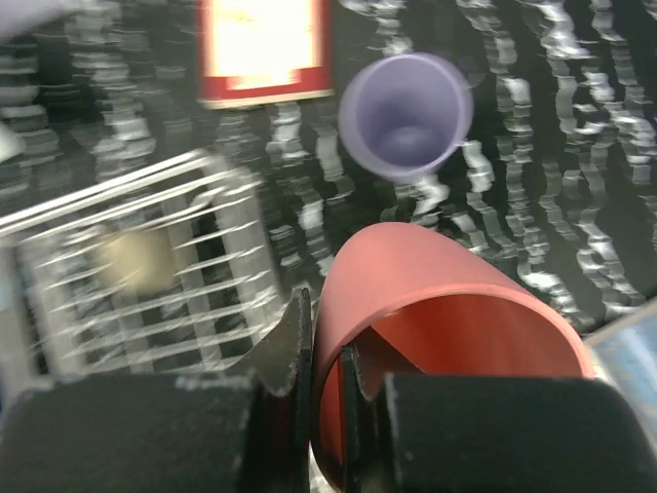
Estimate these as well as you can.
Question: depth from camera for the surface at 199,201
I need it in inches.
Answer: about 17.8 inches

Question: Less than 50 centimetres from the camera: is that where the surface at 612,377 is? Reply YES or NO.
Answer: YES

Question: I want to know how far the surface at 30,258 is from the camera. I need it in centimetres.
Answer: about 49.9 centimetres

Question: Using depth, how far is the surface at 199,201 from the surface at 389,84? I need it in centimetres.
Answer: about 24.9 centimetres

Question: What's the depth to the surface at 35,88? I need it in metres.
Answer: about 0.496 metres

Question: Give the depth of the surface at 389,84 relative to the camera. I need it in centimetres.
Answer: about 31.6 centimetres

